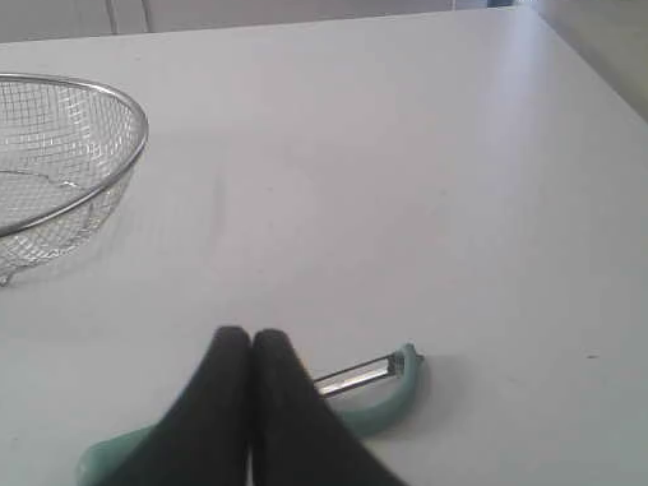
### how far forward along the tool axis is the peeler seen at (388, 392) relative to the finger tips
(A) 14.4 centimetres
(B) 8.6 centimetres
A

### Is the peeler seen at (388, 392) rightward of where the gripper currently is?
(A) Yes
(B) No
A

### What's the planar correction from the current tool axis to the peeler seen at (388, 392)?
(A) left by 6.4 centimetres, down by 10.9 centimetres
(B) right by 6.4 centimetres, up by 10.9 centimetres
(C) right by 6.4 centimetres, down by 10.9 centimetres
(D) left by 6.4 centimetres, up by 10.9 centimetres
C

